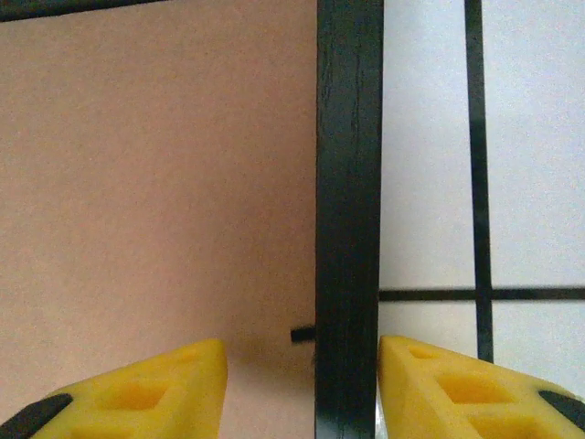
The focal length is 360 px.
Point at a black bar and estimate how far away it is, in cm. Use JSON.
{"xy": [350, 32], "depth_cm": 8.2}
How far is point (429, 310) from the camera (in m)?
0.098
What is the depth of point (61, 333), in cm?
12.7
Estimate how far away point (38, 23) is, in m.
0.118
